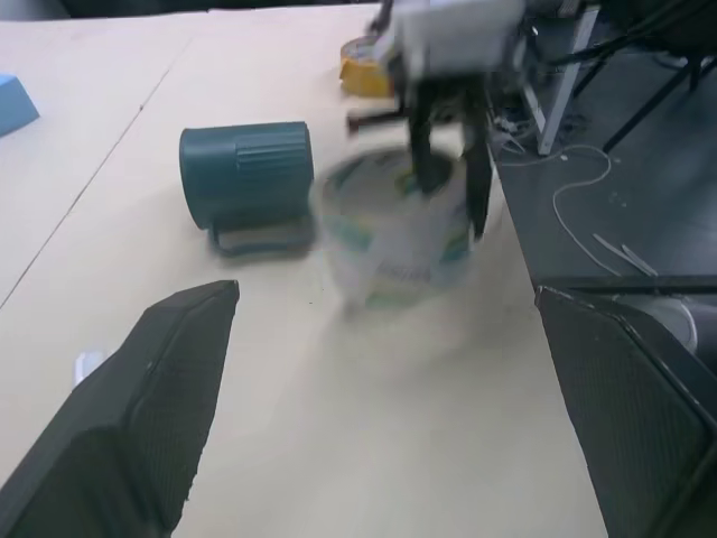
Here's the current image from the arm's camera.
<question>What depth does the camera see the point at (605, 319) at (inches)?</question>
<answer>~3 inches</answer>
<question>How far into the scene is the point at (281, 151), counting from the camera (inches)?</question>
<answer>~12 inches</answer>
<question>Camera-to-point at (614, 368) range (inches)?</question>
<answer>~3 inches</answer>
<question>How far is it from the point at (119, 131) over to the point at (614, 368) (inches)?</question>
<answer>~20 inches</answer>
<question>Okay, the point at (215, 215) versus the point at (119, 131): which one's closer to the camera?</question>
<answer>the point at (215, 215)</answer>
<question>Need depth of the point at (418, 127) from the camera. Use inches.</question>
<answer>~10 inches</answer>
<question>Report the point-to-point distance between the point at (281, 151) and the point at (418, 127). Use inches.</question>
<answer>~4 inches</answer>
